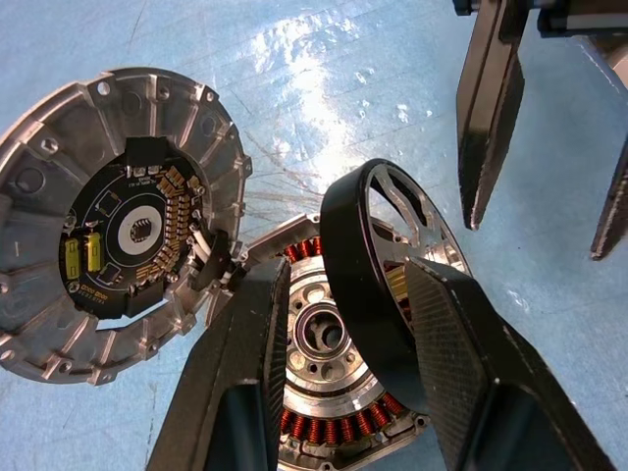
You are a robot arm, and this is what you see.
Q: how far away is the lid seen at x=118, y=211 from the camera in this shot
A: 104 millimeters, roughly.
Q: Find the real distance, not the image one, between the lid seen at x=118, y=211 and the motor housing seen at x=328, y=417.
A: Estimated: 99 millimeters.
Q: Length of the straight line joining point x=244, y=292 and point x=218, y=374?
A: My estimate is 27 millimeters.
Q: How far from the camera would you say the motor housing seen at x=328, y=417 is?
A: 139 millimeters from the camera.
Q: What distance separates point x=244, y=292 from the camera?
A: Somewhere near 88 millimeters.
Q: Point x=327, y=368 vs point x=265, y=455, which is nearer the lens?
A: Closer: point x=265, y=455
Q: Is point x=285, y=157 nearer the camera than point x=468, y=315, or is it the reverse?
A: Point x=468, y=315, I think.
